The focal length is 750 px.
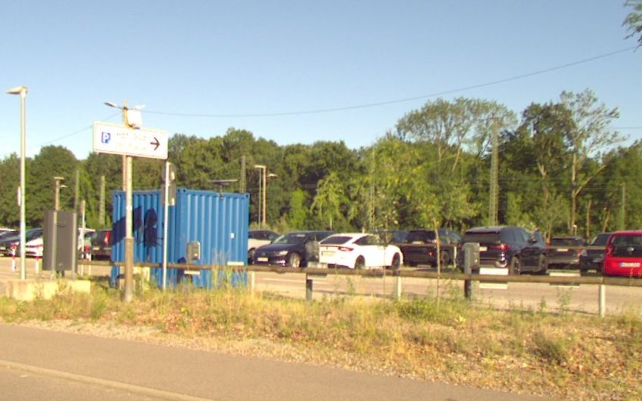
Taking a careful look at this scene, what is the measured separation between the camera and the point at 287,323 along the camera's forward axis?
416 inches

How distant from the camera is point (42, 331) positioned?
11.3 metres

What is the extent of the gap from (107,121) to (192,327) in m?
4.17

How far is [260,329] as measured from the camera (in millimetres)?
10581

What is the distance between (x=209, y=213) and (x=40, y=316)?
5.01 meters

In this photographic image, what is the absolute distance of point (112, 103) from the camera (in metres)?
40.0

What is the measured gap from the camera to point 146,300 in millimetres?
12650

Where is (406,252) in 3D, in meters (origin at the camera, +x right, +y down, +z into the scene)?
(3.39, 2.09, 31.17)

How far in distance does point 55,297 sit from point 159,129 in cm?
402

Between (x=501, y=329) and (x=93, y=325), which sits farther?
(x=93, y=325)

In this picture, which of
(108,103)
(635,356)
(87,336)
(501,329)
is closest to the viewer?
(635,356)

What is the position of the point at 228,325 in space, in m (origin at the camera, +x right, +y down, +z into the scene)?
(-1.39, 1.79, 10.99)

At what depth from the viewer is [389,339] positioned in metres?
9.26

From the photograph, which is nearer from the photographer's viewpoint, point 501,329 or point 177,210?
point 501,329

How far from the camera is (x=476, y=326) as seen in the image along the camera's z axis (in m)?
9.18

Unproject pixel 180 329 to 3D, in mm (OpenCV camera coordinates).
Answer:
(-2087, 1855, 10931)

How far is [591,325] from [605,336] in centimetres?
24

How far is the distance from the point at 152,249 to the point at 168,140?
374 cm

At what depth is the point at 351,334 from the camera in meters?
9.77

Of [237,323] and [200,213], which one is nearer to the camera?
[237,323]

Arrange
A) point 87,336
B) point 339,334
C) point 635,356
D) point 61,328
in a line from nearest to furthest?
point 635,356 < point 339,334 < point 87,336 < point 61,328

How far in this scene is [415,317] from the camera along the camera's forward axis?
992 centimetres

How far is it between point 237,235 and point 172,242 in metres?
1.90
